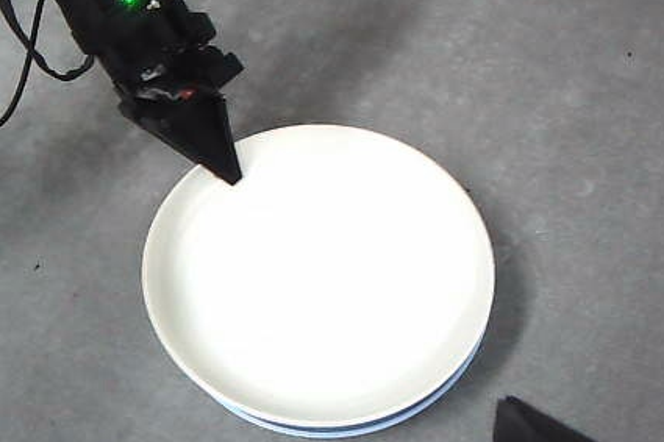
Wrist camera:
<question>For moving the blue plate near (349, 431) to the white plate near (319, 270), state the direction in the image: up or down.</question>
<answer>Up</answer>
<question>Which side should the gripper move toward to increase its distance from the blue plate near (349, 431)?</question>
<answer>Left</answer>
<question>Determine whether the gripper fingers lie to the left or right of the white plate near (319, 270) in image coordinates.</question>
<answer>Left</answer>
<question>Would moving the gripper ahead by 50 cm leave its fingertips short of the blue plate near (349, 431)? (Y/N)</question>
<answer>N</answer>
